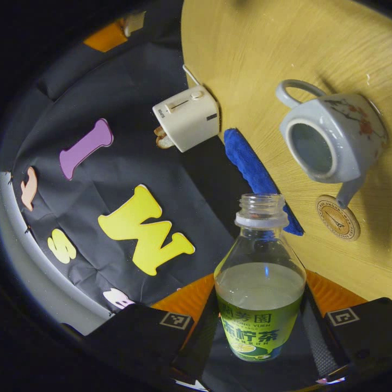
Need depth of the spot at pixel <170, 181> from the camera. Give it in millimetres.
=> about 578 millimetres
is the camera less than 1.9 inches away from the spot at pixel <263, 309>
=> no
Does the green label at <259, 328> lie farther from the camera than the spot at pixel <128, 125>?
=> no
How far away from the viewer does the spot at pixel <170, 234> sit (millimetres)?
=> about 594 millimetres
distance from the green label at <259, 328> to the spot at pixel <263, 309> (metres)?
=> about 0.021 metres
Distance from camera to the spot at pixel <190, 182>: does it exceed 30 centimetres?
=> yes
